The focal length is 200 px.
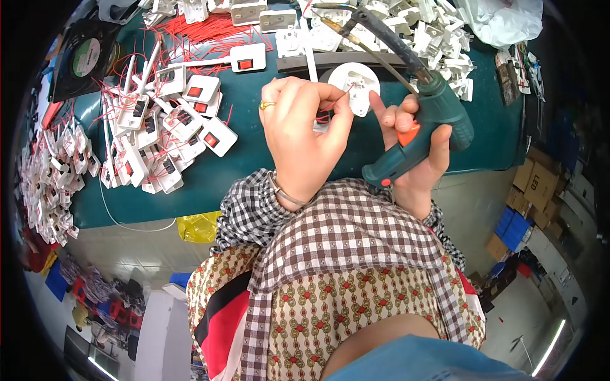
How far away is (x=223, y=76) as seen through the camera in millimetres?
220

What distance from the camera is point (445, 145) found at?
14.7cm

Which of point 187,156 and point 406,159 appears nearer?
point 406,159

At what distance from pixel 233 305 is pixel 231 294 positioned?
15 mm

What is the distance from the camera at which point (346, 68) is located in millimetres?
181

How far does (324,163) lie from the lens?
18.8 centimetres

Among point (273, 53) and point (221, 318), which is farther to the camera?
point (273, 53)

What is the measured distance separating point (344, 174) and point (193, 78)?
0.914 feet

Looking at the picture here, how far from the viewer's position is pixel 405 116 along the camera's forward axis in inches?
6.24

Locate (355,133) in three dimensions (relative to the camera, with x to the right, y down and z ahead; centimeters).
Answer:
(7.2, -9.7, 30.1)

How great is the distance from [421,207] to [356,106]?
0.549ft

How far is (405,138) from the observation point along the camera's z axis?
174mm

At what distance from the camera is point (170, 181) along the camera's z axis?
23.2 cm

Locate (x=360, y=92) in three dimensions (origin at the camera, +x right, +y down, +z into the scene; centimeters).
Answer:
(5.8, -11.8, 20.1)

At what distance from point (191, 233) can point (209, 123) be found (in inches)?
34.02

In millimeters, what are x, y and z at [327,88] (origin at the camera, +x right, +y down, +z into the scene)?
(15, -97, 162)

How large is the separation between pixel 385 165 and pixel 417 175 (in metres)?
0.041

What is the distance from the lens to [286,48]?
20.7cm

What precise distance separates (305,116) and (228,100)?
0.153m

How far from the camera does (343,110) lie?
0.589 ft
